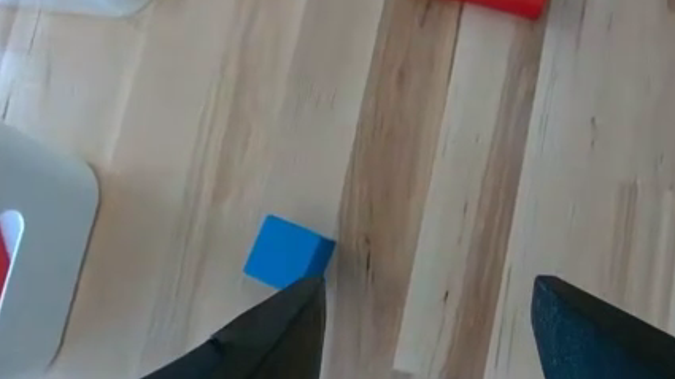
distance from fingertips to the small blue cube near (289, 254) (metres):
0.14
